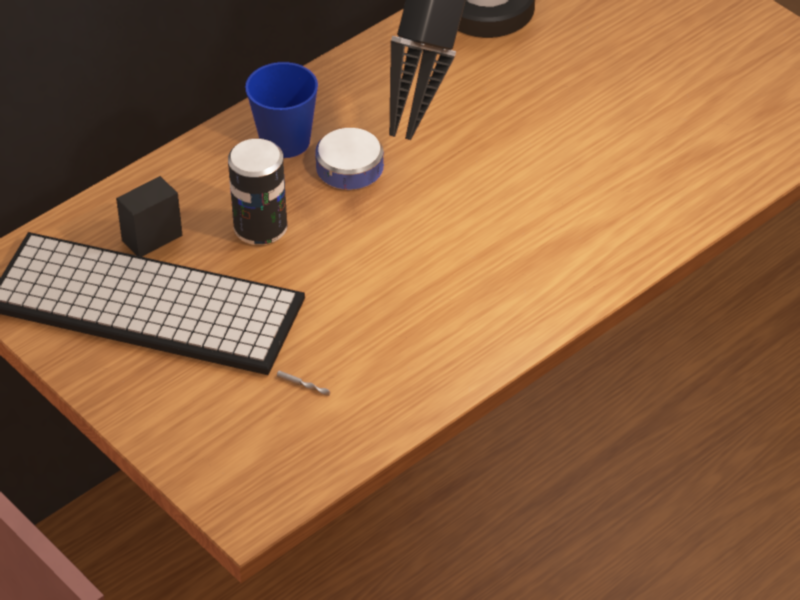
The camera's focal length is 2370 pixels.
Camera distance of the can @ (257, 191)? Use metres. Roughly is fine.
Approximately 2.8 m.

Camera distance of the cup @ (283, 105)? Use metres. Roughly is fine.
Approximately 3.0 m.

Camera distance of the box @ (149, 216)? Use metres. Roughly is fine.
Approximately 2.8 m.

